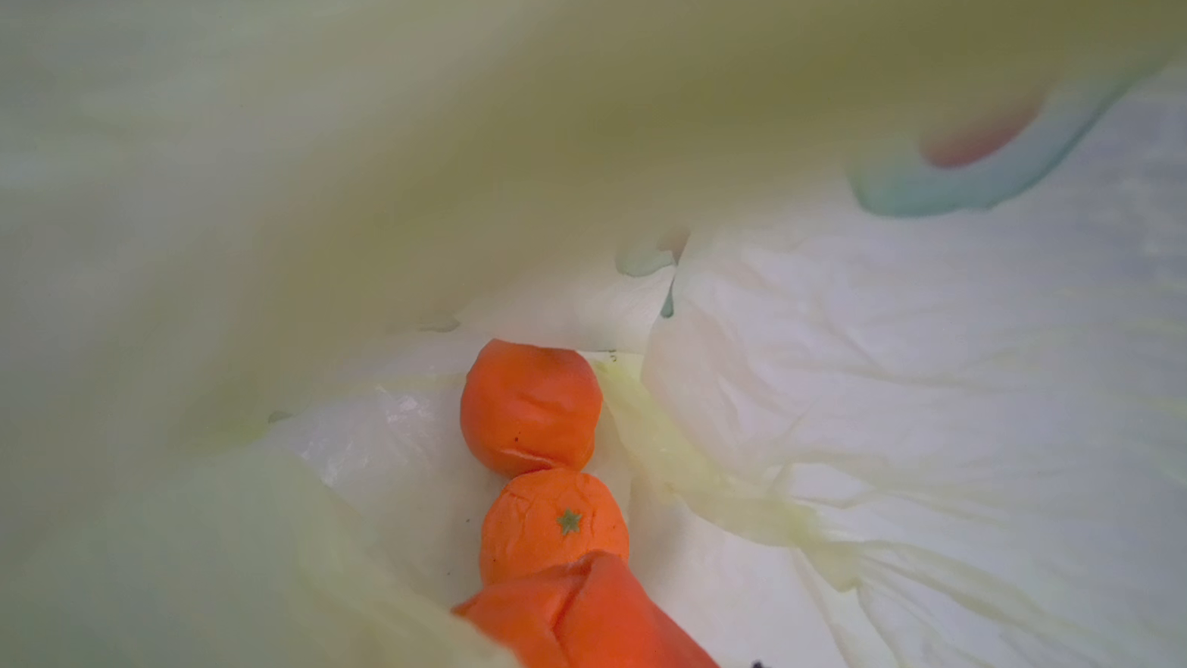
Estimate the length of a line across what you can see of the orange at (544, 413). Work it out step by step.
Physical size ≈ 5.9 cm
Edges: (461, 401), (598, 422)
Apparent size = √((598 - 461)² + (422 - 401)²) = 139 px
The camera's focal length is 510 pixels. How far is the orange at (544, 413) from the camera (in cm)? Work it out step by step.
Depth = focal length × physical size / apparent size = 510 × 5.9 / 139 = 21.6 cm
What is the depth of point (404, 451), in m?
0.244
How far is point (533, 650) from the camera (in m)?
0.081
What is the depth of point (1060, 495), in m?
0.265
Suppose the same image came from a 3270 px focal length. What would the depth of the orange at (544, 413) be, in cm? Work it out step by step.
Depth = focal length × physical size / apparent size = 3270 × 5.9 / 139 = 138.8 cm
